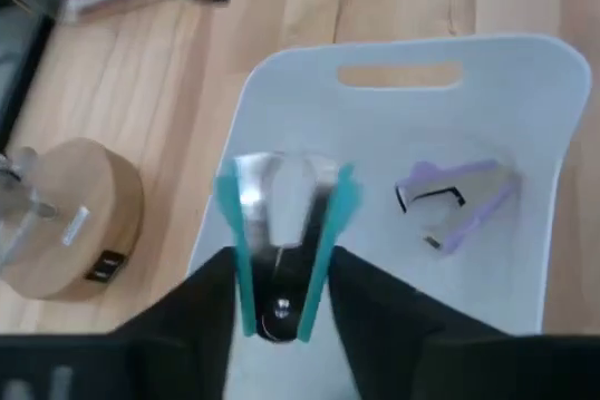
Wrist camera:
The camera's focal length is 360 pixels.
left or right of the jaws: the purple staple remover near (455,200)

Right.

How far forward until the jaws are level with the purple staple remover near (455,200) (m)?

0.086 metres.

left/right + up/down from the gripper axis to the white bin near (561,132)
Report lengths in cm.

Right by 11.1 centimetres / up by 3.4 centimetres.

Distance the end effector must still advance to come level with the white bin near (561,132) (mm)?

45 millimetres.

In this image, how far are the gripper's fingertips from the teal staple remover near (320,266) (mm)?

17 millimetres.

